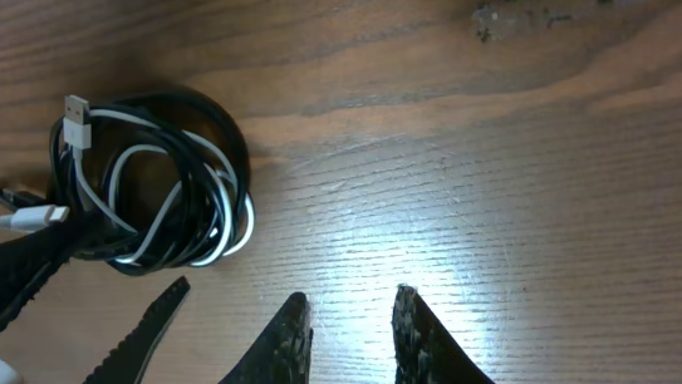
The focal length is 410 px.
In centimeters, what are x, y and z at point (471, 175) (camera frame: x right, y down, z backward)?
(6.0, -0.8, -18.8)

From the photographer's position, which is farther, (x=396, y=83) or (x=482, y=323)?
(x=482, y=323)

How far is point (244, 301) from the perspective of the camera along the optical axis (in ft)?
0.80

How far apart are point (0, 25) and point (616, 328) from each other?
36.5 cm

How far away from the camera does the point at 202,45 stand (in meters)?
0.20

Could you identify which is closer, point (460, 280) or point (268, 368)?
point (268, 368)

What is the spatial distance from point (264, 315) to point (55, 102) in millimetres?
175

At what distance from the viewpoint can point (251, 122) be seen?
0.682 ft

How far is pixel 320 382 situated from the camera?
24.8cm

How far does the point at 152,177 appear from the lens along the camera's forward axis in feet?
0.77

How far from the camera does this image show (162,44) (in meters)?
0.21

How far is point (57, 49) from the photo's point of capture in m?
0.23

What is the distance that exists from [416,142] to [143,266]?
0.16 meters

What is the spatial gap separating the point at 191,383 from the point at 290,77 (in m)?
0.22

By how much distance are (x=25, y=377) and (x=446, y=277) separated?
0.34m

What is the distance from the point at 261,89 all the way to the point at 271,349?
15.6cm

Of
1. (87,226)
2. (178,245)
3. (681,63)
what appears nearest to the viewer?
(681,63)

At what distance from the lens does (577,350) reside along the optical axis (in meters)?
0.20

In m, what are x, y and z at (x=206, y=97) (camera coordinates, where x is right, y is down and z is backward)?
(-0.070, -0.049, -0.210)

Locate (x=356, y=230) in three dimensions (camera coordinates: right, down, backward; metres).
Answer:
(0.008, 0.020, -0.211)

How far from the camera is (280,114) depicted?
0.665 feet

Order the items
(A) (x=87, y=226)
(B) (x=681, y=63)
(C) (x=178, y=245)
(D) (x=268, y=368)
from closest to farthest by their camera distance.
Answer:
(D) (x=268, y=368), (B) (x=681, y=63), (A) (x=87, y=226), (C) (x=178, y=245)
